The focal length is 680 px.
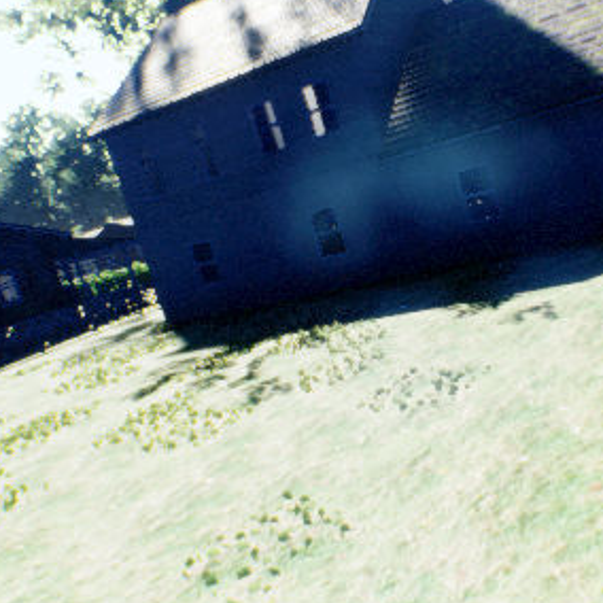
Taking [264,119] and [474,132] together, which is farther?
[264,119]

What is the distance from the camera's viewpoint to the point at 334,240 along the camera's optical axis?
68.4 feet

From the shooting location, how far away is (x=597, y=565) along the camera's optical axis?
169 inches

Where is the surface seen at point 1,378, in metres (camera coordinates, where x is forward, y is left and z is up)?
(24.77, 9.49, -2.39)

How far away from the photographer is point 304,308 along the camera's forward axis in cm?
1928

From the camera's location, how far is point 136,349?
21735mm

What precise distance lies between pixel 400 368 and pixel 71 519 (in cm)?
466

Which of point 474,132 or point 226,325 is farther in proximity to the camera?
point 226,325

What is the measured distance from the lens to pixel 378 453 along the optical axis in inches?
293

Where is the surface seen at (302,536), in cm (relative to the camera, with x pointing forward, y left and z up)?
(625, -6, -204)

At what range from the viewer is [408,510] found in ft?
19.6

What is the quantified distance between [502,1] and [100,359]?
16.2m

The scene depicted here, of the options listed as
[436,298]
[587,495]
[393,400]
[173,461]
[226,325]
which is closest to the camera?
[587,495]

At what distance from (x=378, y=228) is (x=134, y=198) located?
30.9 ft

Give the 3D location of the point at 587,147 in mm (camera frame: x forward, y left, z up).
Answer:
(15656, -7079, 3847)

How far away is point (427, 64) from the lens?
65.7 feet

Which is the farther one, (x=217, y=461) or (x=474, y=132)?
(x=474, y=132)

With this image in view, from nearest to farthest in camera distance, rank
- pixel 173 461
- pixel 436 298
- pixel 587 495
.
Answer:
pixel 587 495
pixel 173 461
pixel 436 298

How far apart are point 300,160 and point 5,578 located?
14827 millimetres

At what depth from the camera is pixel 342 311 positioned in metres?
17.0

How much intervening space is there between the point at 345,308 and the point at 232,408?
672 cm

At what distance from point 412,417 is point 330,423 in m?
1.26

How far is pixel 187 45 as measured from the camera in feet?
81.2
